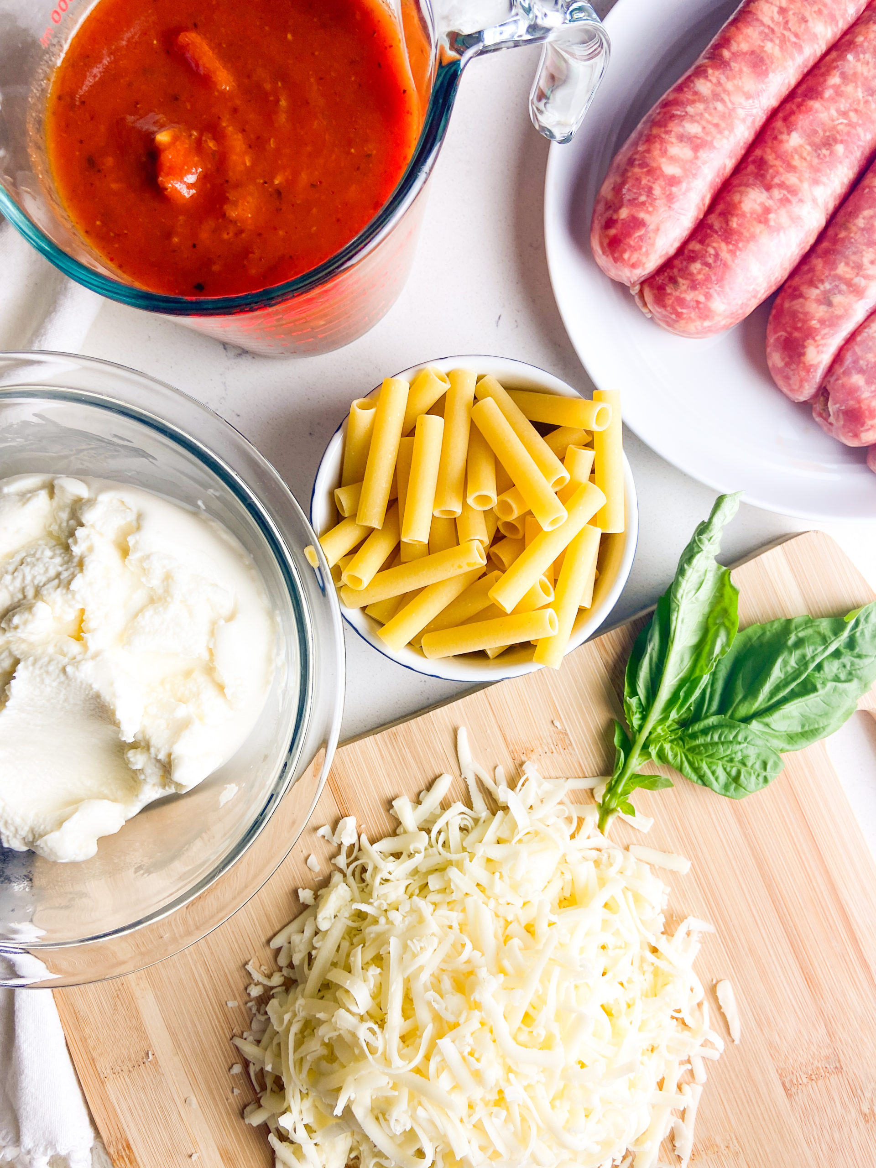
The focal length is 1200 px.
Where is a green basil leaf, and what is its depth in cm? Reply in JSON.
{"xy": [685, 630], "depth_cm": 39.9}
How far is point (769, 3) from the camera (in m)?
0.392
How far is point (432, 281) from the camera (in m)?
0.424
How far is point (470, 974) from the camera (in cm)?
38.1
